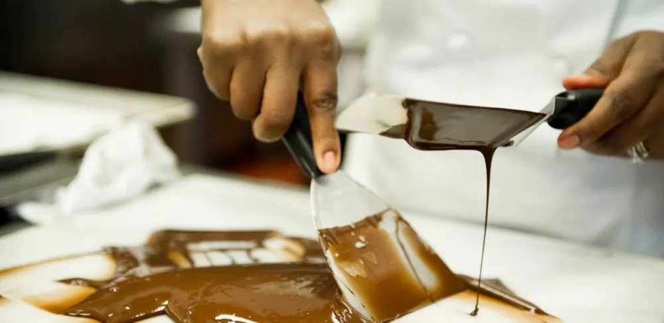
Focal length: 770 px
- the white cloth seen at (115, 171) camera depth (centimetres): 83
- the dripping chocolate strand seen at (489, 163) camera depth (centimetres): 60
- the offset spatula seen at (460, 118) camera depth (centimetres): 53
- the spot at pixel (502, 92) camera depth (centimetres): 71
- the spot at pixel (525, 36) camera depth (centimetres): 70
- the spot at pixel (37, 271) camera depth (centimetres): 64
